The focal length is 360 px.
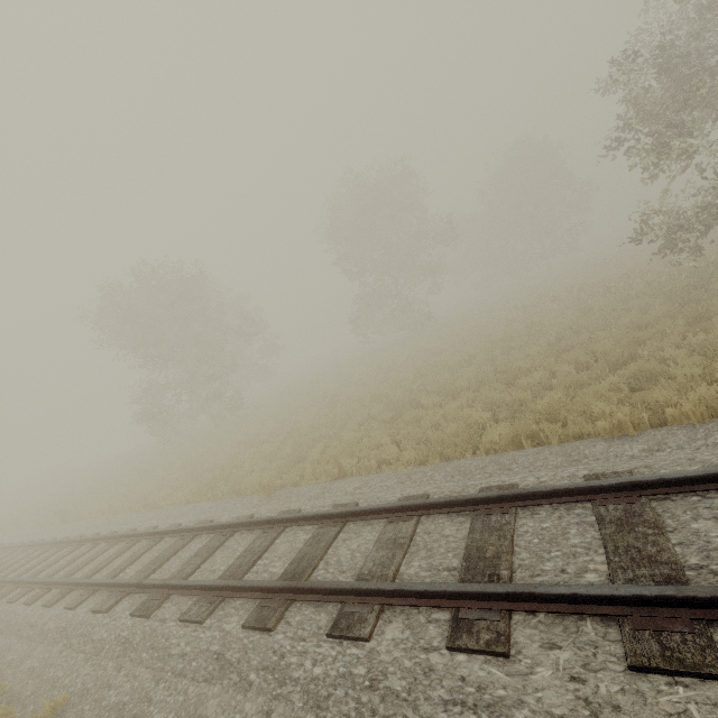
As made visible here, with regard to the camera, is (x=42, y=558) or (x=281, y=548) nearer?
(x=281, y=548)

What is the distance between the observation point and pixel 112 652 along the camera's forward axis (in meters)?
5.39

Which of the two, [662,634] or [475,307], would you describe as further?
[475,307]

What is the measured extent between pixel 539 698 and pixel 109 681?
218 inches

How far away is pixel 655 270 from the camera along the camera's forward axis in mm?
16359

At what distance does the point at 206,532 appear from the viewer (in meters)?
7.82

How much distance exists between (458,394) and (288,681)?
9306 millimetres

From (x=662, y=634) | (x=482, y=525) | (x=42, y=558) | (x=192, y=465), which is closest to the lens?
(x=662, y=634)

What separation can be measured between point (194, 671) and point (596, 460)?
19.8ft

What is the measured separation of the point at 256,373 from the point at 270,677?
3168 centimetres

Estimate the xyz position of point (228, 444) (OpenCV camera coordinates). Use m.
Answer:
(-6.67, 4.38, 18.33)

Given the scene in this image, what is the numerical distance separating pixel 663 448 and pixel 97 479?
31.5 metres

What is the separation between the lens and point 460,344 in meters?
18.2

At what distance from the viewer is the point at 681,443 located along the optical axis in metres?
4.89

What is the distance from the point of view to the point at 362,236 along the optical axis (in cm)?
2905

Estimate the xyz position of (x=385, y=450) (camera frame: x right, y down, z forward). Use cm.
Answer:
(68, 236, 927)

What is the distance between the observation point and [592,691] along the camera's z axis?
256 cm

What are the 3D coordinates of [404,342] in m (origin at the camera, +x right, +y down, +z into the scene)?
(3.83, -1.37, 30.23)

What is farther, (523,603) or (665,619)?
(523,603)

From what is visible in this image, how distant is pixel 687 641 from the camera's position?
8.45 ft

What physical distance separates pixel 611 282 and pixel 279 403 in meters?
20.7

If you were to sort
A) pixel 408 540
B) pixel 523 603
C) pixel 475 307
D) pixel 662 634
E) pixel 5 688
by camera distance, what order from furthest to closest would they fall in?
pixel 475 307, pixel 5 688, pixel 408 540, pixel 523 603, pixel 662 634
